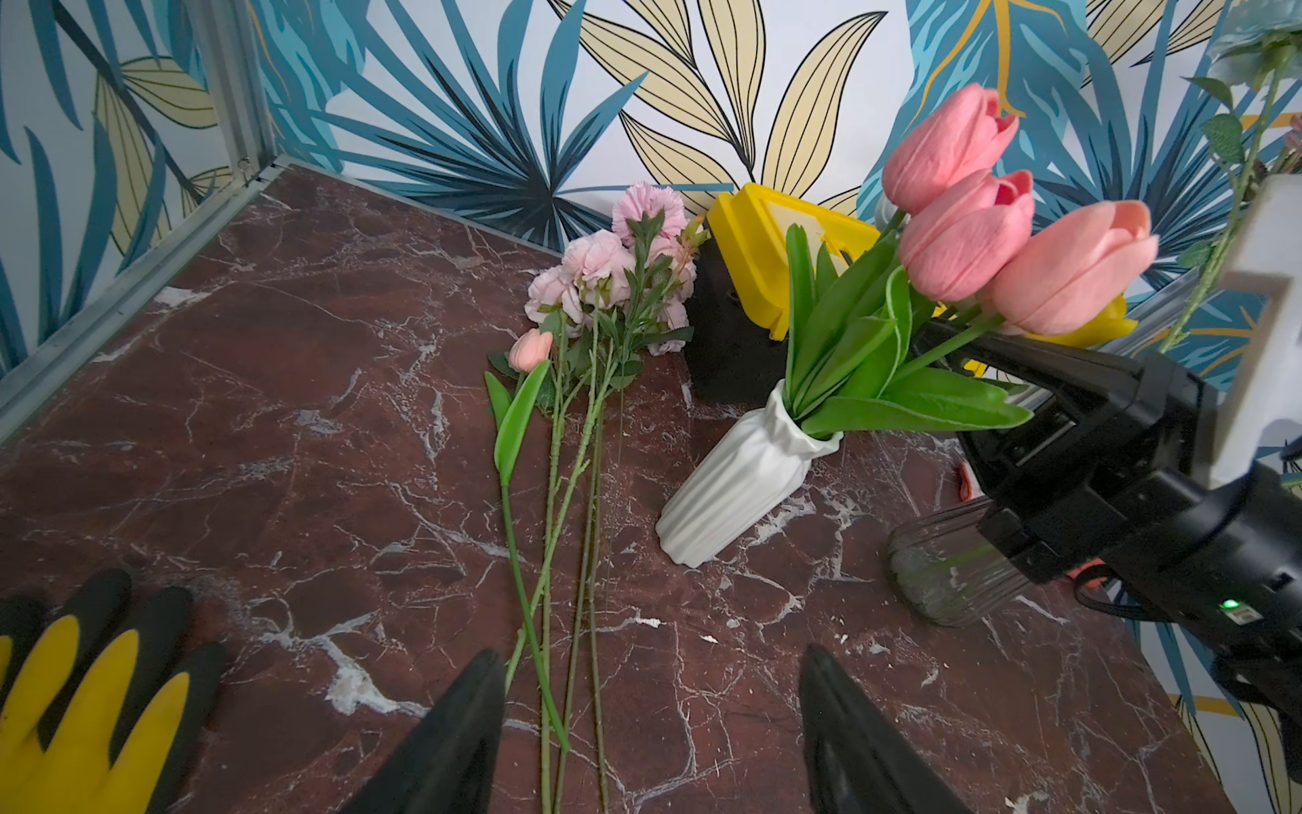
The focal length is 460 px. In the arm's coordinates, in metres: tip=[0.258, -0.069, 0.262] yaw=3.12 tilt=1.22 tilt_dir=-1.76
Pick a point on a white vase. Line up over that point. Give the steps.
White vase: at (740, 479)
Spot straight below the gripper: (468, 769)
Error right in the image ~ 0.125 m
Error up in the image ~ 0.145 m
Image right, in the arm's axes = (cos(yaw), sin(yaw)) = (cos(3.12), sin(3.12)) = (-1.000, 0.022)
Image up, in the arm's axes = (-sin(yaw), cos(yaw)) = (-0.022, -1.000)
Move = error right * image right + error up * image up = 0.125 * (-1.000, 0.022) + 0.145 * (-0.022, -1.000) = (-0.128, -0.142) m
Target = tip + move = (0.258, -0.069) + (-0.128, -0.142) = (0.130, -0.211) m
Length of the move = sqrt((-0.128)**2 + (-0.142)**2) = 0.191 m
Already lined up (within 0.02 m)? 0.191 >= 0.02, so no
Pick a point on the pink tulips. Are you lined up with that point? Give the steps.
Pink tulips: at (986, 211)
Spot straight below the gripper: (468, 769)
Error right in the image ~ 0.097 m
Error up in the image ~ 0.128 m
Image right, in the arm's axes = (cos(yaw), sin(yaw)) = (cos(3.12), sin(3.12)) = (-1.000, 0.022)
Image up, in the arm's axes = (-sin(yaw), cos(yaw)) = (-0.022, -1.000)
Move = error right * image right + error up * image up = 0.097 * (-1.000, 0.022) + 0.128 * (-0.022, -1.000) = (-0.100, -0.126) m
Target = tip + move = (0.258, -0.069) + (-0.100, -0.126) = (0.158, -0.195) m
Length of the move = sqrt((-0.100)**2 + (-0.126)**2) = 0.161 m
Lined up (within 0.02 m)? 0.161 >= 0.02, so no
